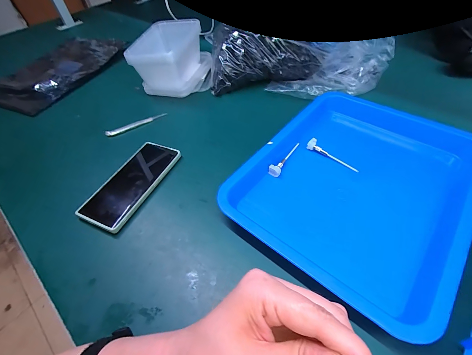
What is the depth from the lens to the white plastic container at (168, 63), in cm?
55.3
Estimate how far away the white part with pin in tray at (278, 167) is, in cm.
38.1
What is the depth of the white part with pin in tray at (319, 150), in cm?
38.0
